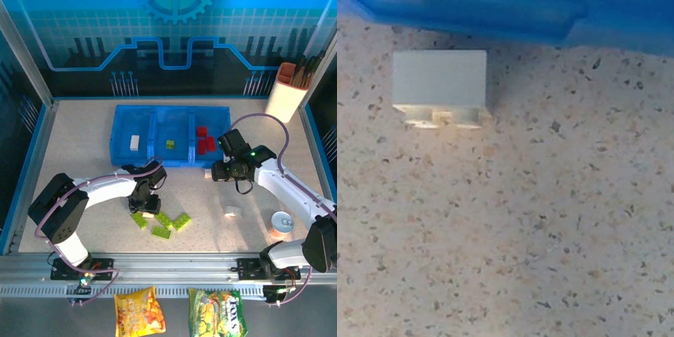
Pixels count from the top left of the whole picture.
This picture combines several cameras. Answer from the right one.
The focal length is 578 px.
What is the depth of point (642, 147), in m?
0.218
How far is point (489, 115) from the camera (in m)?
0.217
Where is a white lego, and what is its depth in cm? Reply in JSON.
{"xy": [439, 84], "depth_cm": 19.2}
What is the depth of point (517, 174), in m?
0.222
